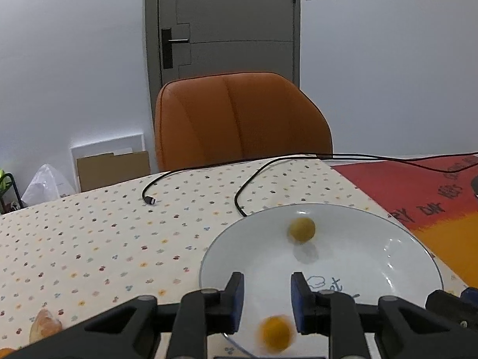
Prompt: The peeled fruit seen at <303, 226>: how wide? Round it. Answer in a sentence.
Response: The true width of the peeled fruit seen at <303, 226> is 3cm.

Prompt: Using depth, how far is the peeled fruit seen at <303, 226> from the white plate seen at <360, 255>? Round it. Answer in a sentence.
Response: The vector from the peeled fruit seen at <303, 226> to the white plate seen at <360, 255> has a length of 7cm.

